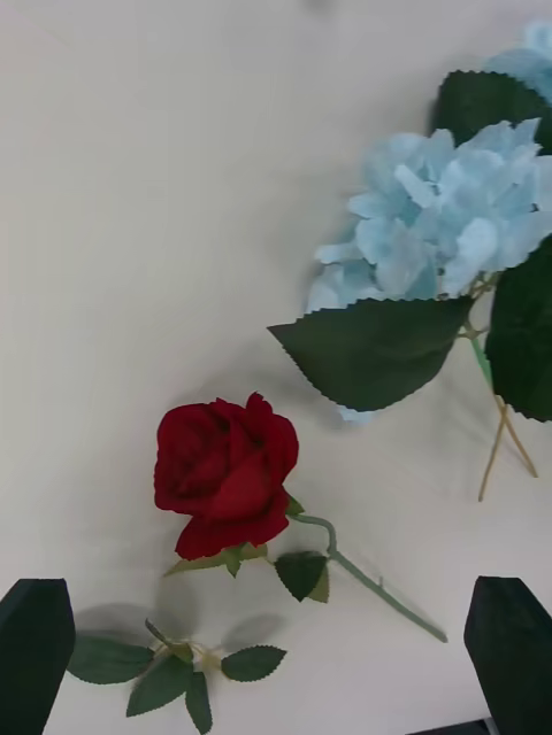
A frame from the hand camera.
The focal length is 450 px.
Query: How far does the spot at pixel (107, 292) lie from the point of view of this shot in centimeters? Roughly is fine.
Result: 25 cm.
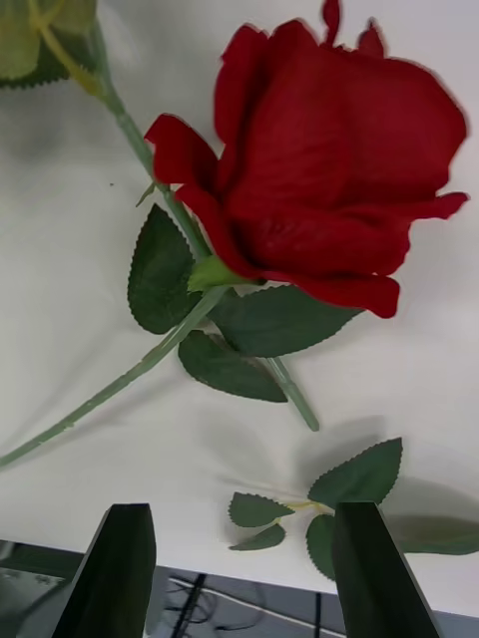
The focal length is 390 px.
Query: How far does the spot at pixel (284, 272) lie from the point of view of this shot in centimeters? Roughly is fine.
Result: 10 cm.
